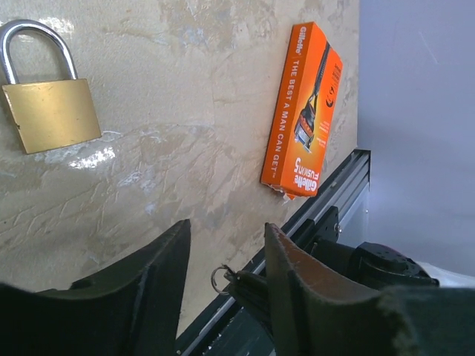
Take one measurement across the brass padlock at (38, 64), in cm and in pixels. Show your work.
True size ≈ 5.9 cm
Edges: (24, 19), (63, 146)
Size in pixels = √((63 − 24)² + (146 − 19)²) = 133 px
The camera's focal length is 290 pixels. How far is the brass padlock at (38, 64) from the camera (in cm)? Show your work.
Distance from the camera = focal length × true size ÷ size in pixels = 290 × 5.9 ÷ 133 = 12.9 cm
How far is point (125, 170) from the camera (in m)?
0.18
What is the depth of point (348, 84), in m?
0.47
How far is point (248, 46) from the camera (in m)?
0.26
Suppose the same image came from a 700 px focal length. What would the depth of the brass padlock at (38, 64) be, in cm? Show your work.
Distance from the camera = focal length × true size ÷ size in pixels = 700 × 5.9 ÷ 133 = 31.1 cm
